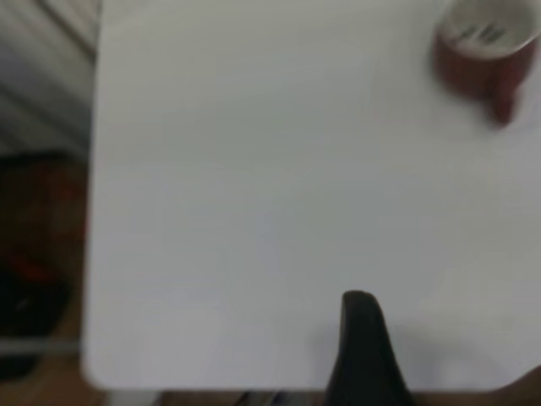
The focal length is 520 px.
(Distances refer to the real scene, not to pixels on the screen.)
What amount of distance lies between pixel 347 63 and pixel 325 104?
0.049m

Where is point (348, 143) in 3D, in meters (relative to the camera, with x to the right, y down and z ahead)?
(0.072, -0.066, 0.515)

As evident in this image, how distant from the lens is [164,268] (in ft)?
1.757

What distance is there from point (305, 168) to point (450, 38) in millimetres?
176

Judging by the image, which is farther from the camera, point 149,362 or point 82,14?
point 82,14

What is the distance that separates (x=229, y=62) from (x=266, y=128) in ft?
0.299

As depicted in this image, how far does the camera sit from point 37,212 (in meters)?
1.770

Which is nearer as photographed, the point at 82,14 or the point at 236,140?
the point at 236,140

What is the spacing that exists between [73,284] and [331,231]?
1.392m

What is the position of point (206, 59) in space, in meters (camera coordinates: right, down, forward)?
(-0.077, -0.166, 0.576)

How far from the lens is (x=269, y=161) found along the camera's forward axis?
0.531 metres

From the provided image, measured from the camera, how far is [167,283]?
531 mm

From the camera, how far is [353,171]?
19.98 inches

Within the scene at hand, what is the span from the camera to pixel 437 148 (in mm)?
493

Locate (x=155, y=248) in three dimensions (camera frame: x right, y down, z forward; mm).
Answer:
(-127, 41, 543)

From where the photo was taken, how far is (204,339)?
51.0cm

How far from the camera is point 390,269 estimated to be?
0.479 meters

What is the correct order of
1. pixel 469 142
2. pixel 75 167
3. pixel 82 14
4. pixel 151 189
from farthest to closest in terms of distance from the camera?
1. pixel 75 167
2. pixel 82 14
3. pixel 151 189
4. pixel 469 142

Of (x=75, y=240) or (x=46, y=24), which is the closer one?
(x=46, y=24)

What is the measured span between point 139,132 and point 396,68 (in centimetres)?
28.4

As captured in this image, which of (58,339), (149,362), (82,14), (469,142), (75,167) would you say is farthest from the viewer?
(75,167)

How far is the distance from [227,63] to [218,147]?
97 mm

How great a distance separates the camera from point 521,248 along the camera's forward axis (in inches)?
17.94
